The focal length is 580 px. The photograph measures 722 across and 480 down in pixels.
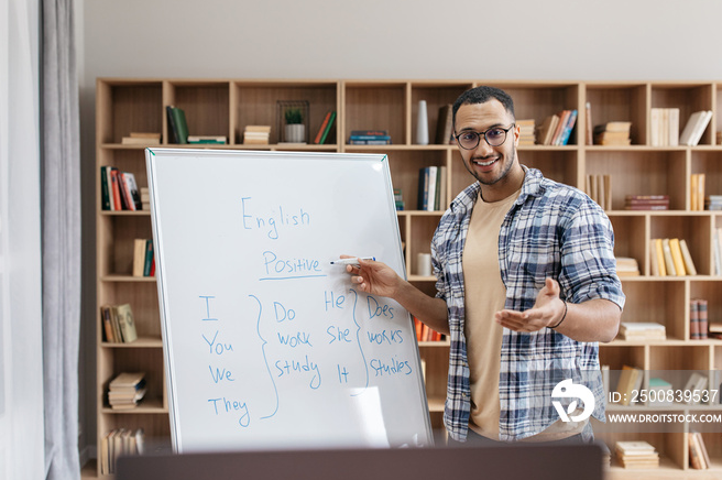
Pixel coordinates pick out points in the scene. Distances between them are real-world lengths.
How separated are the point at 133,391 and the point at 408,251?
1788mm

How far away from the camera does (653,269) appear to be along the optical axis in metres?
3.45

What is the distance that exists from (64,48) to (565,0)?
2.88 m

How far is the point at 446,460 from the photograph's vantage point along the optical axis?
432 millimetres

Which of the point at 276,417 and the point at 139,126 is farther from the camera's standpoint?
the point at 139,126

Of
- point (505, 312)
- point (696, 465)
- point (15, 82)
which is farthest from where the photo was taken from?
point (696, 465)

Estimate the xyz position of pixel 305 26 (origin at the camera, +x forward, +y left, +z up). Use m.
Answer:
(3.54, 0.34, 1.31)

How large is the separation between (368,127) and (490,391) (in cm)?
236

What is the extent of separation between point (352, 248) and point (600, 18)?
2.81 metres

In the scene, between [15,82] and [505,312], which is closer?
[505,312]

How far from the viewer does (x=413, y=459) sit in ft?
1.43

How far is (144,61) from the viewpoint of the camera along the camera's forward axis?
3.52 m

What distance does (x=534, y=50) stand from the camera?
359 centimetres

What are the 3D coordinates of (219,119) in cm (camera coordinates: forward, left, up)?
(358, 88, 75)

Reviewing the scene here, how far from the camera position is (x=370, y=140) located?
340cm

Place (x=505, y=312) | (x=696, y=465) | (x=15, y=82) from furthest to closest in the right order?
(x=696, y=465) > (x=15, y=82) > (x=505, y=312)

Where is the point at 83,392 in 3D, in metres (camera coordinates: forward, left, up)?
(3.53, 1.71, -0.94)

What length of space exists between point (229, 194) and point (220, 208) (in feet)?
0.16

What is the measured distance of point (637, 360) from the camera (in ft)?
11.5

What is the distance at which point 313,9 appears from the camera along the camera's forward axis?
3540 millimetres

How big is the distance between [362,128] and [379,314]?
7.17 ft

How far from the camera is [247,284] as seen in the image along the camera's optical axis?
4.94ft

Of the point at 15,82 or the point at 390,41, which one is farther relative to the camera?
the point at 390,41
